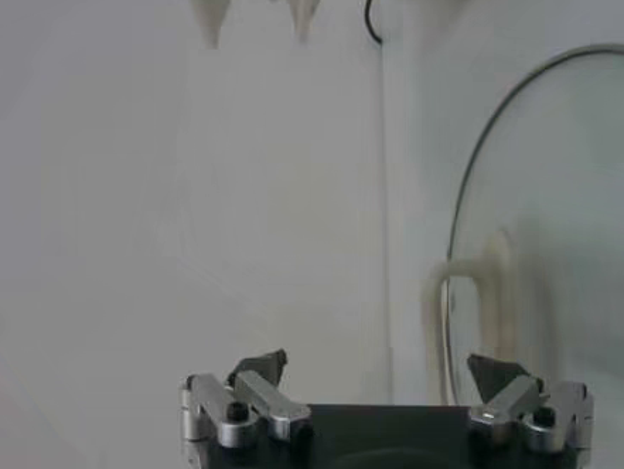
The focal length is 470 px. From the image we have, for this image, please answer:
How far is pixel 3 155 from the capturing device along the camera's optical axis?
59.5cm

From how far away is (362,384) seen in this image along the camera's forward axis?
1.955ft

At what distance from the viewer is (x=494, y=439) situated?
0.14 metres

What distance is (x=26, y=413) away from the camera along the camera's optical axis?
0.58 m

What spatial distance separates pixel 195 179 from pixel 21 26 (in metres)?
0.28

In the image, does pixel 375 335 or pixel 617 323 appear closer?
pixel 617 323

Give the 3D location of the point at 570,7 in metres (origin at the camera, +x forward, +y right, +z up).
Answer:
(0.226, 0.132, 0.115)

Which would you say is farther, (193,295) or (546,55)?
(193,295)

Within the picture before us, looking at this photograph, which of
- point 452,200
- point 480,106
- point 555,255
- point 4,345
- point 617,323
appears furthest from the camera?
point 4,345

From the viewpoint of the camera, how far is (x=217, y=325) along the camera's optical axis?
593 mm

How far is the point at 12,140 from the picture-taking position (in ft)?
1.96

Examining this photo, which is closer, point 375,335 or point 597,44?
point 597,44

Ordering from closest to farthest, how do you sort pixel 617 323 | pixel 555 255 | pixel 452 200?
pixel 617 323
pixel 555 255
pixel 452 200

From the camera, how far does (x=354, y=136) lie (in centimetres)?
61.8

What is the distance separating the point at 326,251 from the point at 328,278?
35mm

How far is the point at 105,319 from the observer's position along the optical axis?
587 millimetres

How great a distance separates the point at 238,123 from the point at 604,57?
47.2 centimetres

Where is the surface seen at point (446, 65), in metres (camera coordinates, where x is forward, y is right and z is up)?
(0.389, 0.115, 0.143)

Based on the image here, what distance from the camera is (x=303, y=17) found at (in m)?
0.30

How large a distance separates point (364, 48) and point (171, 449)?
568 mm

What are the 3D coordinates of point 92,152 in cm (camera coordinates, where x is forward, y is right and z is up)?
(60.1, -26.6, 10.0)
